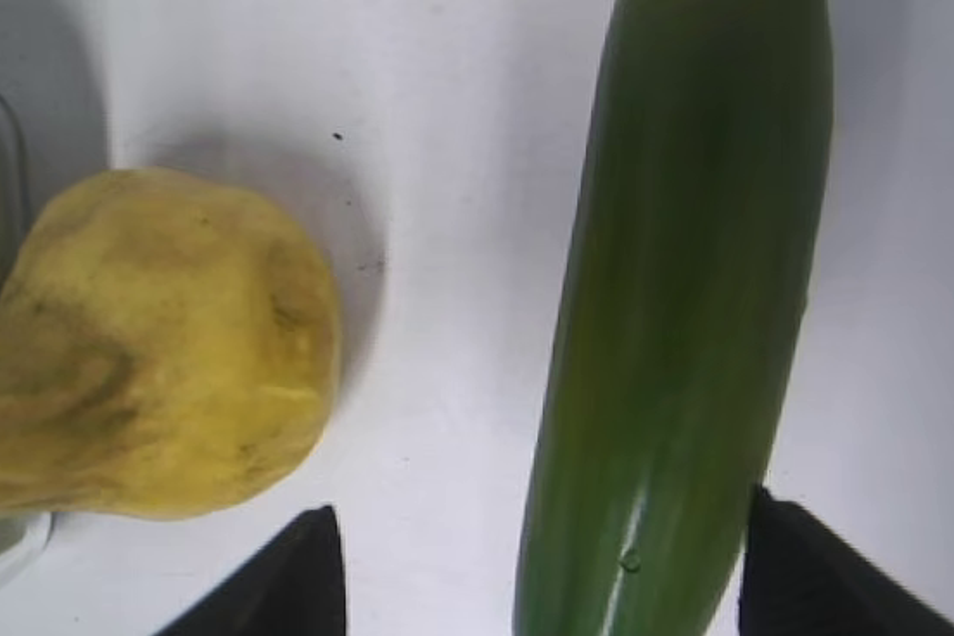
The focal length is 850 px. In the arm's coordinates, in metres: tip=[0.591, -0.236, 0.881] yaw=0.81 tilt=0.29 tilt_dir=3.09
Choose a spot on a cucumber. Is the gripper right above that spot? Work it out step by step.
Cucumber: at (678, 363)
Spot straight below the gripper: (583, 464)
Gap right in the picture: about 0.019 m
Gap up in the picture: about 0.021 m
Picture right, in the arm's axes = (cos(yaw), sin(yaw)) = (cos(0.81), sin(0.81)) = (0.689, 0.724)
Picture up, in the arm's axes = (-sin(yaw), cos(yaw)) = (-0.724, 0.689)
Move = gap right * picture right + gap up * picture up = 0.019 * (0.689, 0.724) + 0.021 * (-0.724, 0.689) = (-0.002, 0.028) m
New position = tip + move = (0.591, -0.236) + (-0.002, 0.028) = (0.589, -0.208) m
Length of the move = sqrt((-0.002)^2 + 0.028^2) = 0.028 m
Lined up (within 0.02 m)? 0.028 >= 0.02, so no
